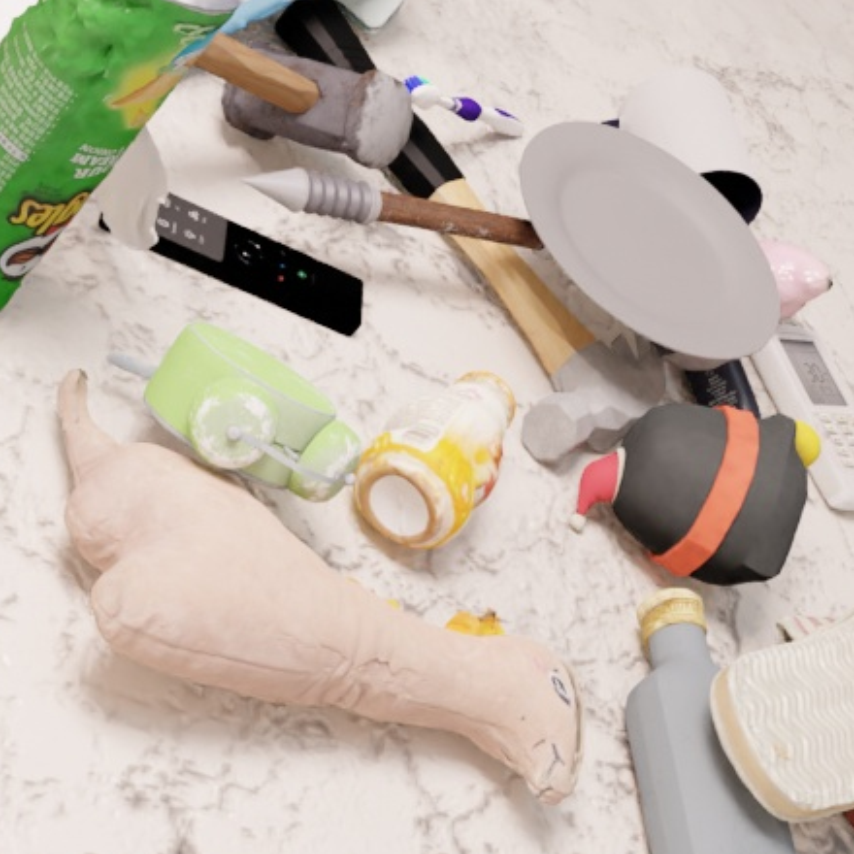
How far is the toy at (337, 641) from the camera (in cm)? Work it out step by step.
Opposite edges: (69, 492), (573, 790)
Physical size ≈ 26.1 cm
Size in the image = √((573 - 69)² + (790 - 492)²) = 586 px
Focal length ≈ 1780 px
Distance = focal length × physical size / size in the image = 1780 × 26.1 / 586 = 79.3 cm
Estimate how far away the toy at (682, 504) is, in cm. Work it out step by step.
Opposite edges: (576, 495), (808, 493)
Physical size ≈ 12.6 cm
Size in the image = √((808 - 576)² + (495 - 493)²) = 232 px
Distance = focal length × physical size / size in the image = 1780 × 12.6 / 232 = 96.7 cm
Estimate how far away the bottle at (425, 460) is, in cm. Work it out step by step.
Opposite edges: (512, 391), (371, 533)
Physical size ≈ 10.0 cm
Size in the image = √((512 - 371)² + (533 - 391)²) = 200 px
Distance = focal length × physical size / size in the image = 1780 × 10.0 / 200 = 89.0 cm
